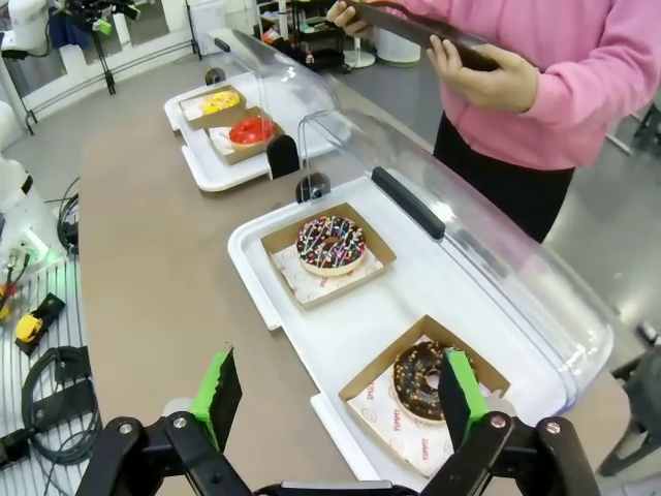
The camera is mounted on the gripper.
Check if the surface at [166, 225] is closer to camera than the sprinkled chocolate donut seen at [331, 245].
No.
